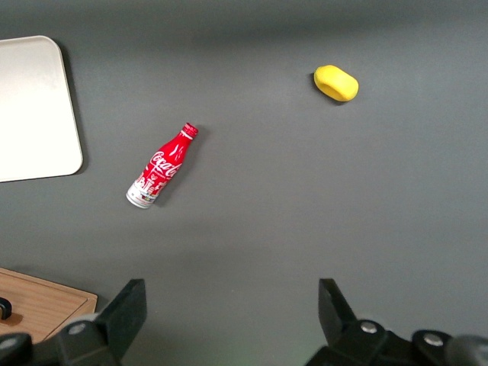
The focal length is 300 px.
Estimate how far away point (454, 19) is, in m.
0.55
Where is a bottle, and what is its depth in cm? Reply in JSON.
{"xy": [162, 167], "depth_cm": 54.6}
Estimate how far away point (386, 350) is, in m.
0.09
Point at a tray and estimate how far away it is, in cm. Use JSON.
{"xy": [34, 107], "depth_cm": 58.1}
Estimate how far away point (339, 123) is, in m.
0.58
